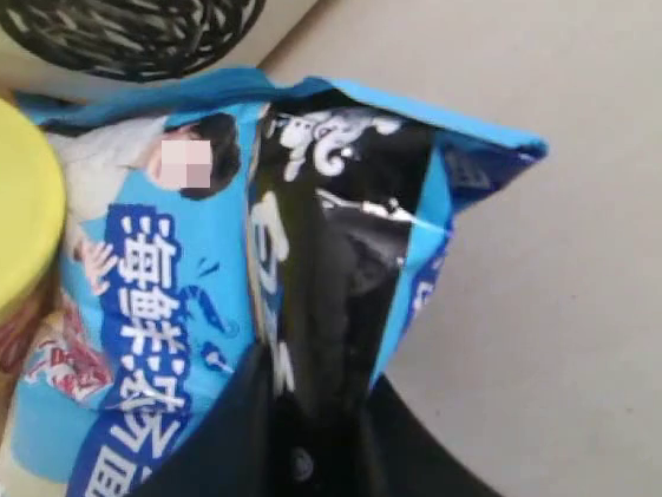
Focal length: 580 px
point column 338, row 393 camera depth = 8.7cm.
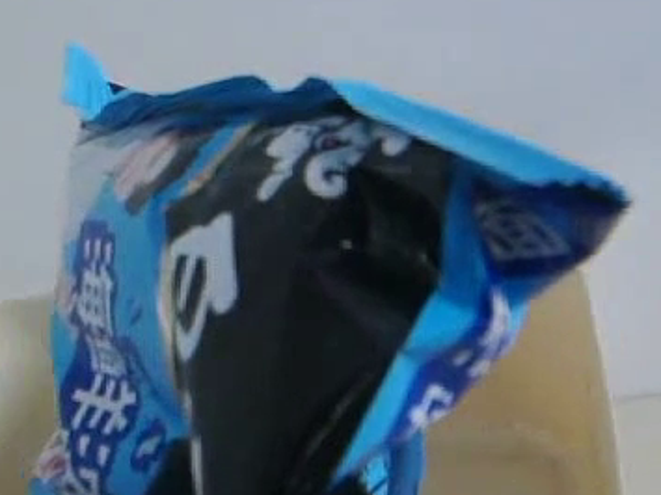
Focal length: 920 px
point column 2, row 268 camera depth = 51.6cm.
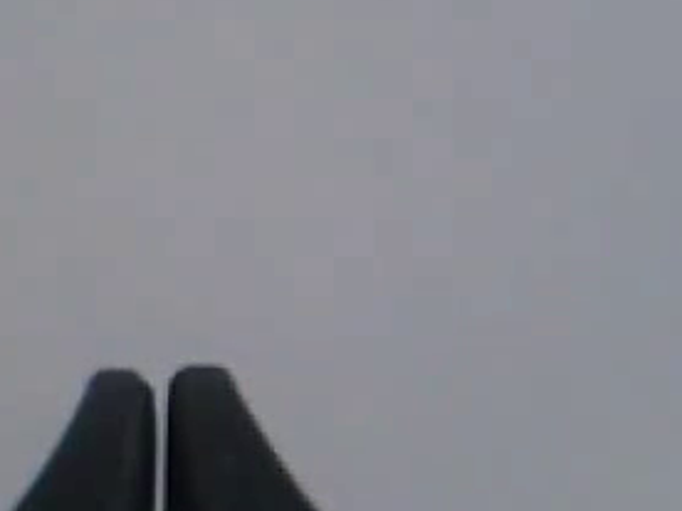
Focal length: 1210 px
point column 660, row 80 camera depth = 33.1cm.
